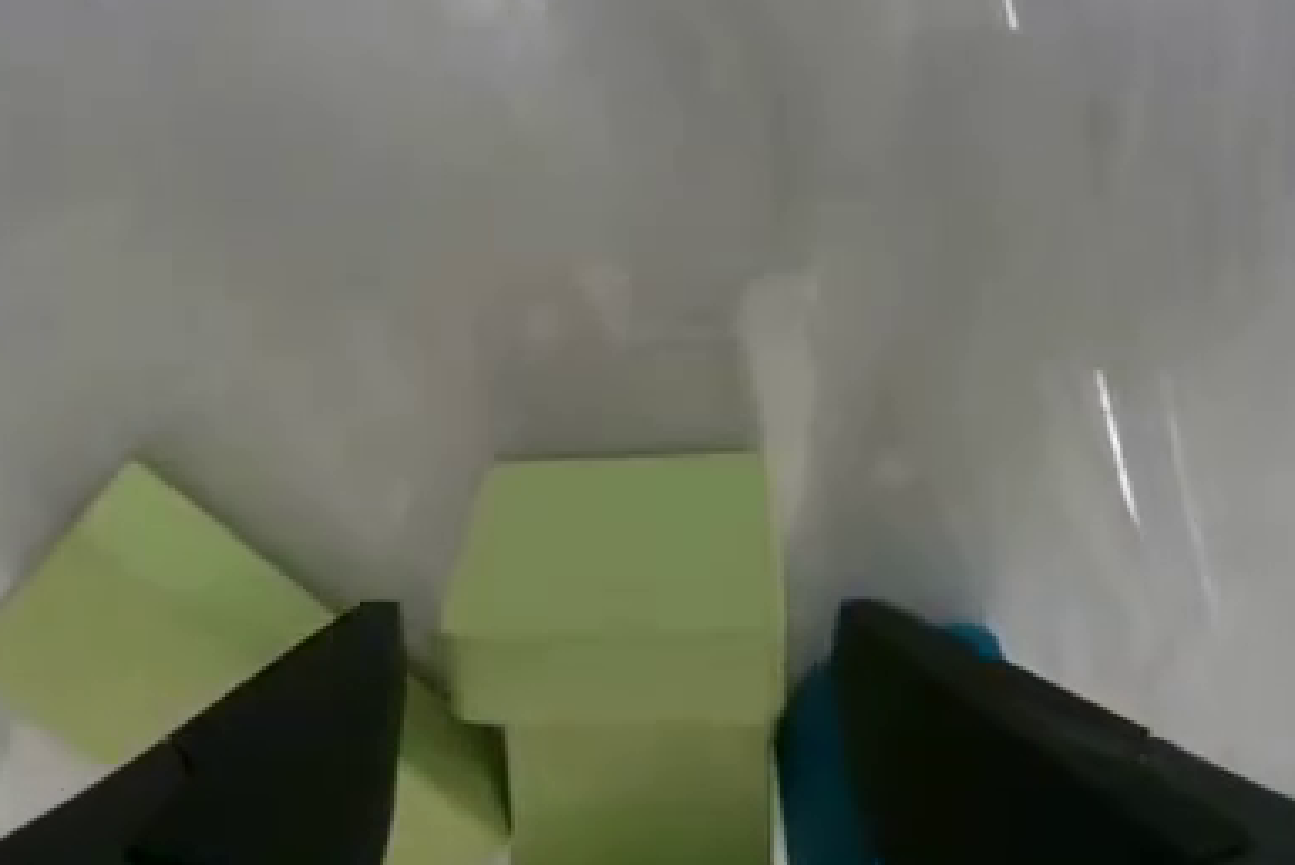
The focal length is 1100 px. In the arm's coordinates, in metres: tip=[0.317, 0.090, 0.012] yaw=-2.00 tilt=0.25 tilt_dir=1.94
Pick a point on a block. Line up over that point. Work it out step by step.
Block: at (610, 610)
Where the gripper would land: (647, 660)
Gap right in the image ≈ -0.004 m
Gap up in the image ≈ 0.010 m
Image right, in the arm's axes = (cos(yaw), sin(yaw)) = (cos(-2.00), sin(-2.00)) = (-0.416, -0.909)
Image up, in the arm's axes = (-sin(yaw), cos(yaw)) = (0.909, -0.416)
Move = gap right × image right + gap up × image up = -0.004 × (-0.416, -0.909) + 0.010 × (0.909, -0.416) = (0.011, -0.001) m
Goal = tip + move = (0.317, 0.090) + (0.011, -0.001) = (0.328, 0.089) m
Length of the move = √(0.011² + (-0.001)²) = 0.011 m
Lined up to begin with (within 0.02 m)? 0.011 < 0.02, so yes
